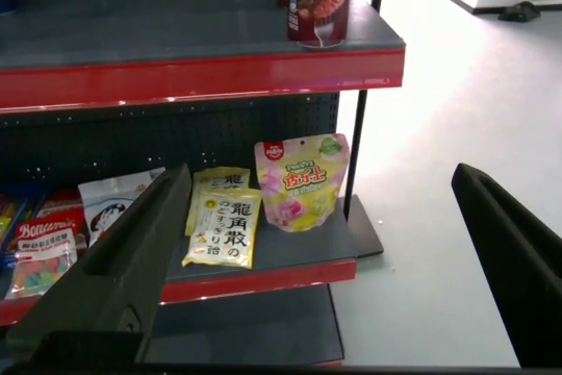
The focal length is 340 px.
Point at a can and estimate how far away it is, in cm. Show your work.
Position in the image: (316, 16)
Edges: (288, 24), (347, 24)
Span in pixels = 347 − 288 = 59 px
Real span ≈ 6.0 cm
Depth = focal length × real span ÷ span in pixels = 340 × 6.0 ÷ 59 = 34.6 cm
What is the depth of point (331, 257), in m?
0.678
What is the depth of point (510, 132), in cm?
188.3
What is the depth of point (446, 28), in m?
2.832
